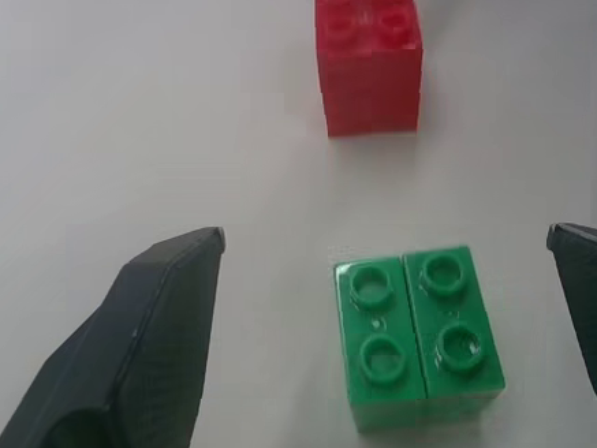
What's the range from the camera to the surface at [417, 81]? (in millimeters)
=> 170 mm
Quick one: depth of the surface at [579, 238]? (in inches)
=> 3.6 in
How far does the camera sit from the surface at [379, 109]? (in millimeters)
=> 181 mm
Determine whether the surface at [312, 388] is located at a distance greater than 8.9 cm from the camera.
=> yes
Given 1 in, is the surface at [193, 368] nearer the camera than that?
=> no
